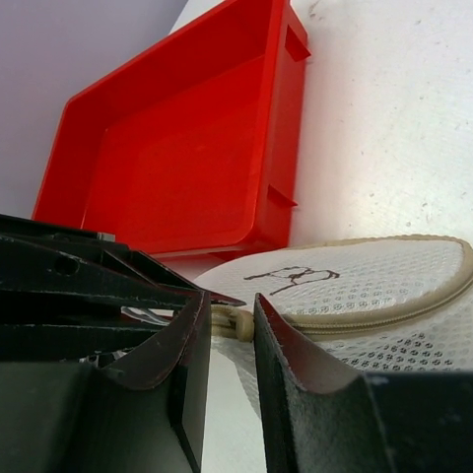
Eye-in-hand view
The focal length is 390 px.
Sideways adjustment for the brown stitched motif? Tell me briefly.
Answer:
It's 36 millimeters to the right.
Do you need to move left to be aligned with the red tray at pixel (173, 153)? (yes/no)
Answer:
yes
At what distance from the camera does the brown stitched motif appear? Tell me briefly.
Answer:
It's about 206 millimeters away.
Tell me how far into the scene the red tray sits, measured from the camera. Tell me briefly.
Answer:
Close to 530 millimeters.
